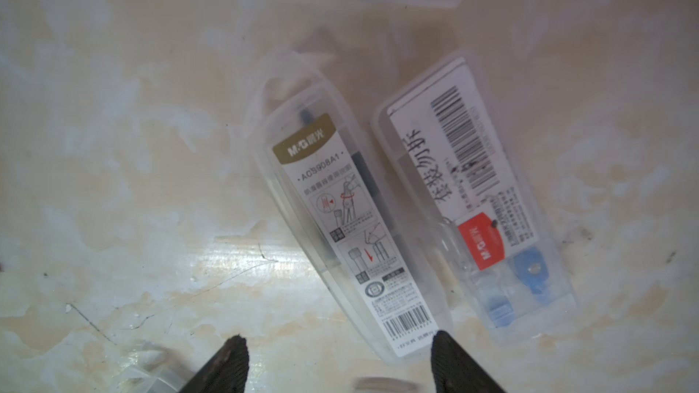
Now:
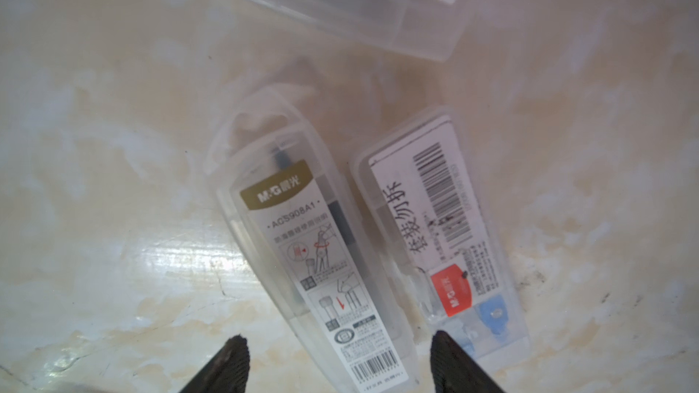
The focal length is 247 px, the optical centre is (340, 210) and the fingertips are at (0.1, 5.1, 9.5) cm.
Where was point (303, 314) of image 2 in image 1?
[334, 266]
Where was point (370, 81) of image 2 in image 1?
[385, 40]
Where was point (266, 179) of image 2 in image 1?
[294, 134]
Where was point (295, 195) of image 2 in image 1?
[321, 147]
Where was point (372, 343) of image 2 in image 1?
[403, 297]
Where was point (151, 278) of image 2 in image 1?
[203, 243]
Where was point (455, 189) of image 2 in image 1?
[476, 132]
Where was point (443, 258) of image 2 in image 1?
[470, 206]
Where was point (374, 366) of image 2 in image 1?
[406, 322]
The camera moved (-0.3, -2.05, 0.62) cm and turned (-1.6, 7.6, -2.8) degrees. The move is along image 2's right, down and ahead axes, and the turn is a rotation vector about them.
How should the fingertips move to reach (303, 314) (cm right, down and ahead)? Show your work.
Same point in image 1: (334, 266)
Lens distortion: small
Without the rotation = (334, 266) rotated by (1.6, -7.6, 2.8) degrees = (298, 258)
Shift in y = 258 - 314 = -56 px
Pixels from centre = 258 - 210 = 48 px
Depth = (focal length * move down - pixels from centre * move ahead) / shift = (247 * (-2.05) - 48 * 0.62) / (-56) = (-506.35 - 29.76) / (-56) = -536.11 / (-56) = 9.6 cm
Right of the camera ~ -1.4 cm
Down from the camera ~ 3.8 cm
From the fingertips = (right, down, depth) - fingertips = (-1.4, 3.8, 9.6) - (0.1, 5.1, 9.5) = (-1.5, -1.3, 0.1) cm
Would the fingertips close on that exact spot? maybe
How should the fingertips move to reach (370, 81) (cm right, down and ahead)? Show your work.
Same point in image 1: (385, 40)
Lens distortion: small, but non-square pixels can throw off triangulation
Depth ~ 9.4 cm
Right of the camera ~ 1.2 cm
Down from the camera ~ -4.6 cm
From the fingertips = (right, down, depth) - fingertips = (1.2, -4.6, 9.4) - (0.1, 5.1, 9.5) = (1.1, -9.7, -0.1) cm
Would the fingertips close on that exact spot? no
